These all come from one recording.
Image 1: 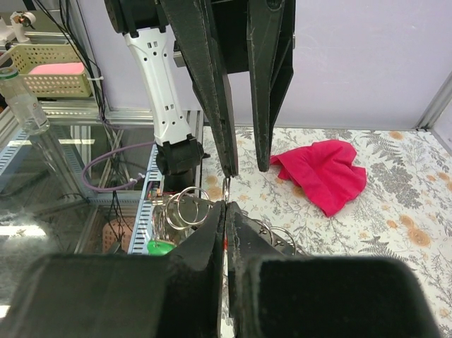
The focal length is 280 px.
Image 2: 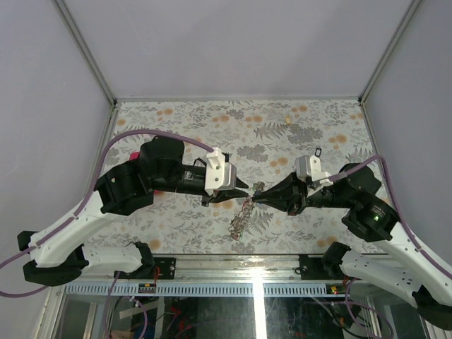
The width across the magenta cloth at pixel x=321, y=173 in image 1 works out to 16.8 centimetres.
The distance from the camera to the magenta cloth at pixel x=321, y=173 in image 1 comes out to 64.8 centimetres.
